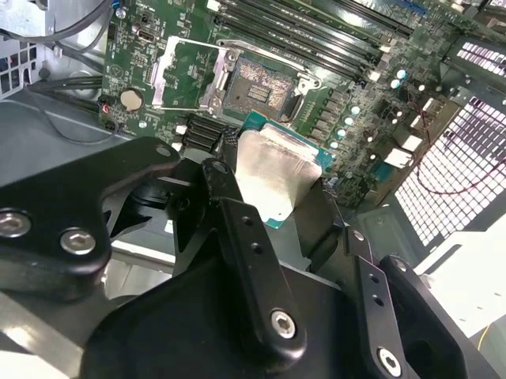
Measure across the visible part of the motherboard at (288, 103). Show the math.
True size ≈ 31.8 cm
Edge pixels: (101, 103), (443, 103)
Size in pixels = 443 - 101 = 342 px
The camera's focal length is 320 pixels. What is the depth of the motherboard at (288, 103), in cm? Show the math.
Depth = focal length * true size / size in pixels = 320 * 31.8 / 342 = 29.8 cm
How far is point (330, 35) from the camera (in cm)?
26.8
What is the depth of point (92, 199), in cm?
7.2
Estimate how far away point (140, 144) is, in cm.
9.9
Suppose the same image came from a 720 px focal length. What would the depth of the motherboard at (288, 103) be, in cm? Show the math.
Depth = focal length * true size / size in pixels = 720 * 31.8 / 342 = 66.9 cm
